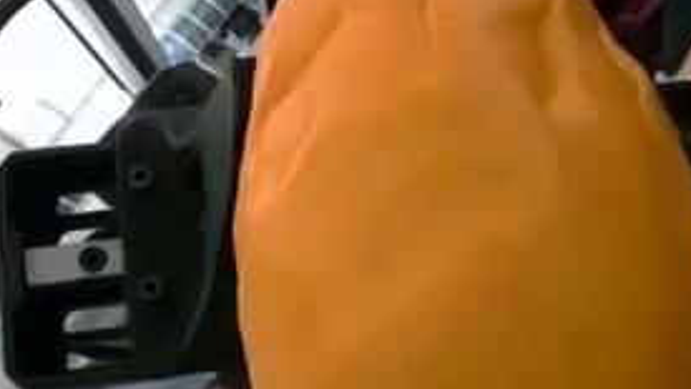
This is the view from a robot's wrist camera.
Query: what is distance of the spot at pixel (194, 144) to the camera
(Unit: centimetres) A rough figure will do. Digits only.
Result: 17
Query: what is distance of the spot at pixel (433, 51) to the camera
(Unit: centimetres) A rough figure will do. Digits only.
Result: 8
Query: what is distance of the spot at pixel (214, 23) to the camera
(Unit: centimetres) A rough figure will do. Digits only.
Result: 451
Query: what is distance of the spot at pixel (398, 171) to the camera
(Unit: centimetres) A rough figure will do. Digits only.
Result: 8
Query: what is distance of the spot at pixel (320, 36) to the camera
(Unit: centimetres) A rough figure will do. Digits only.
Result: 9
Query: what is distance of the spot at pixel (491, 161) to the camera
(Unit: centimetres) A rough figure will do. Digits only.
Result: 7
